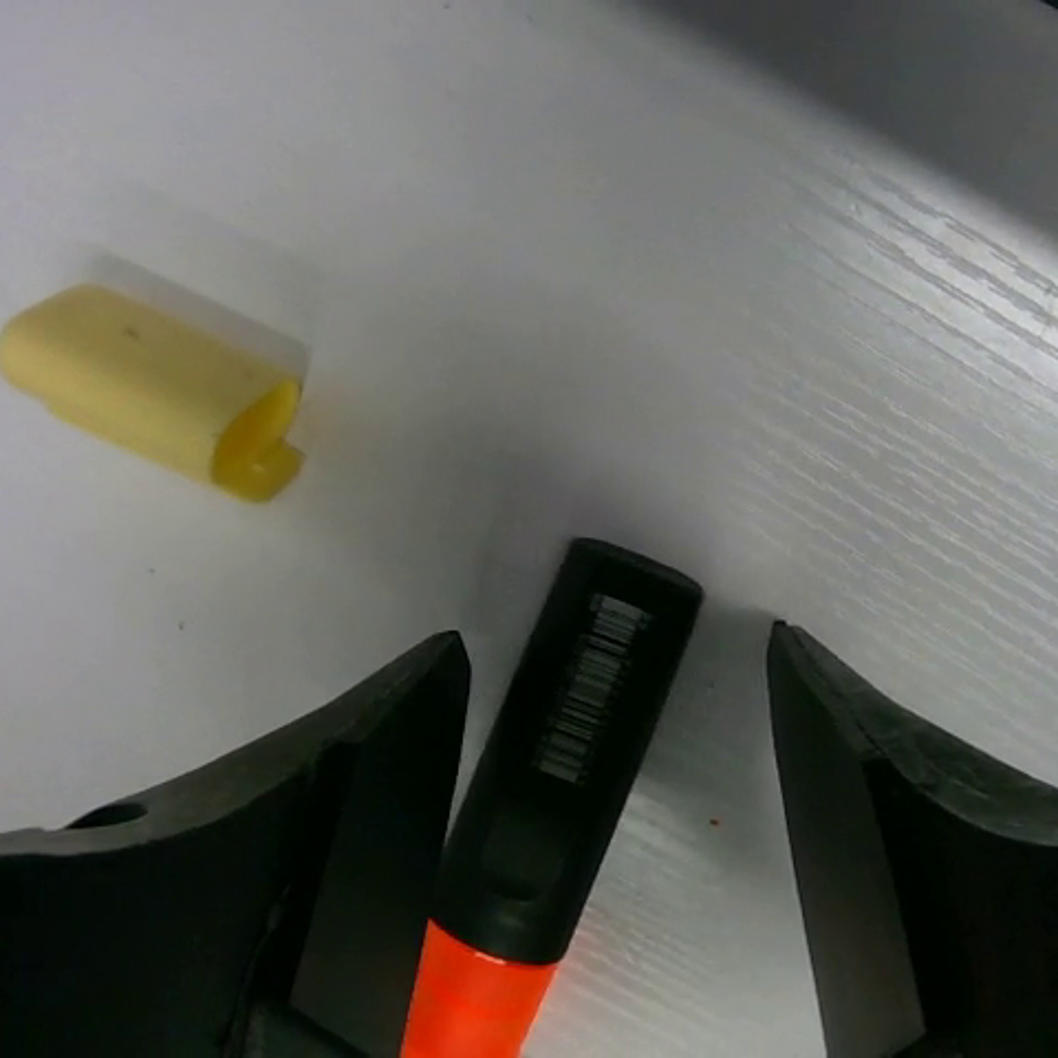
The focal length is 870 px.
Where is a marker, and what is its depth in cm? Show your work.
Position in the image: (591, 682)
Edges: (469, 785), (608, 841)
Size in the image = √((608 - 469)² + (841 - 785)²) = 150 px
True size ≈ 2.6 cm
Distance from the camera = focal length · true size / size in the image = 870 · 2.6 / 150 = 15.1 cm
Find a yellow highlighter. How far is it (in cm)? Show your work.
Position in the image: (126, 373)
Edges: (127, 449), (185, 325)
Size in the image = √((185 - 127)² + (449 - 325)²) = 137 px
True size ≈ 2.2 cm
Distance from the camera = focal length · true size / size in the image = 870 · 2.2 / 137 = 14.0 cm
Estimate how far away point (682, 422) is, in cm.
14.4
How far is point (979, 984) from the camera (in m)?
0.061
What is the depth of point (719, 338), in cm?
14.1
